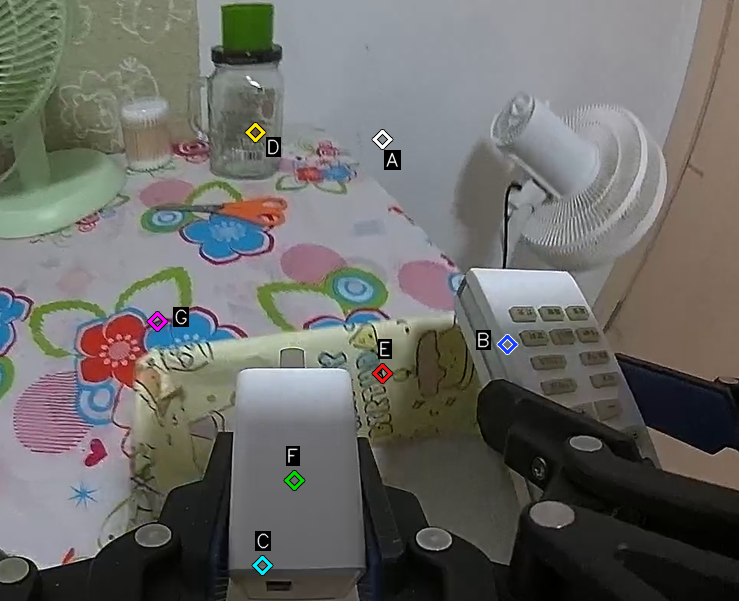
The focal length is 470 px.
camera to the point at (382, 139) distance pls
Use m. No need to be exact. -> approximately 0.69 m
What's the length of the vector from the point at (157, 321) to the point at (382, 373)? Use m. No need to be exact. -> approximately 0.19 m
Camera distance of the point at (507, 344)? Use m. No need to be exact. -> approximately 0.13 m
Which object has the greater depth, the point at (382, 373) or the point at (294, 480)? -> the point at (382, 373)
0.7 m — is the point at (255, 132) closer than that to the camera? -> yep
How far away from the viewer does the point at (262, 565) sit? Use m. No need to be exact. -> approximately 0.07 m
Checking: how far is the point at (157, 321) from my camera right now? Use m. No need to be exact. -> approximately 0.31 m
